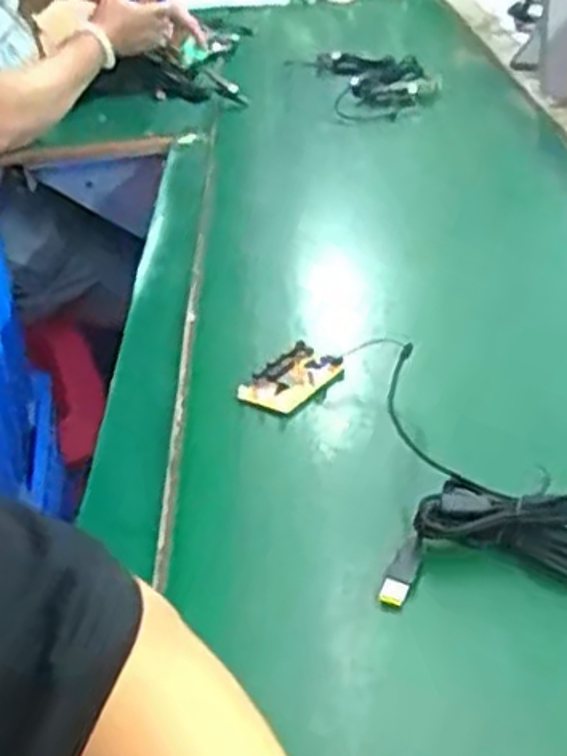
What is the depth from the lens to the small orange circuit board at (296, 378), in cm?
70.4
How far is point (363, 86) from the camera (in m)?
1.357
